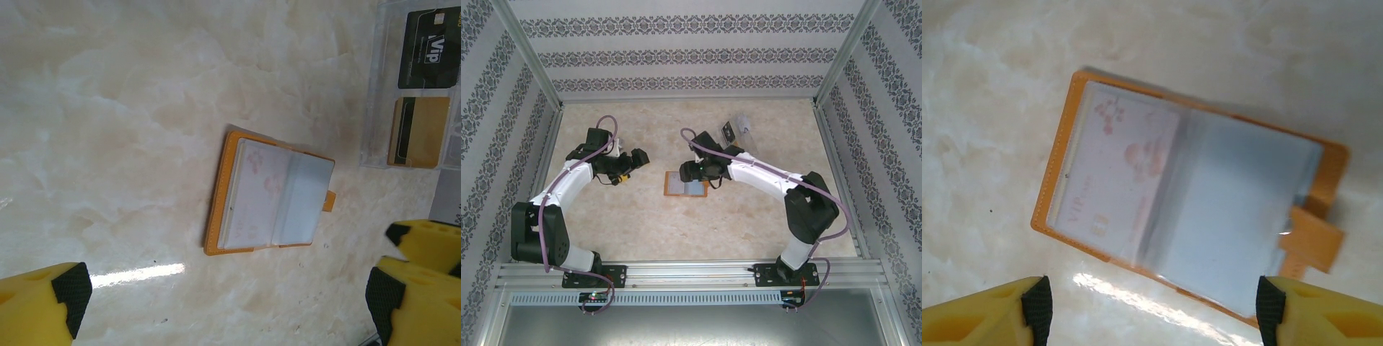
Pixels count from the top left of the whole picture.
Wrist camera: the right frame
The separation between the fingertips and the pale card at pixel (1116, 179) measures 0.101 meters.
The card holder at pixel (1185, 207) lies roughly 0.084 meters from the fingertips.
